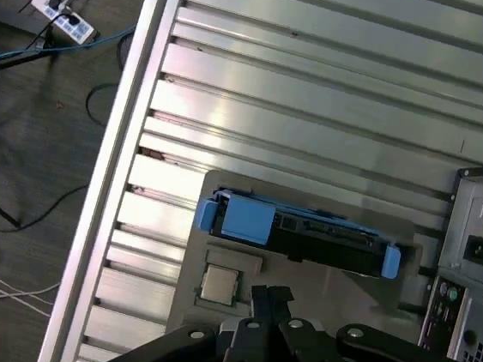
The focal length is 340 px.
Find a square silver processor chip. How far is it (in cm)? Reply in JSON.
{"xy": [219, 285], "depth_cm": 32.7}
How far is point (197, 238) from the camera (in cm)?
33.8
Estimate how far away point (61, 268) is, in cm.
117.7
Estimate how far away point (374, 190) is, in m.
0.350
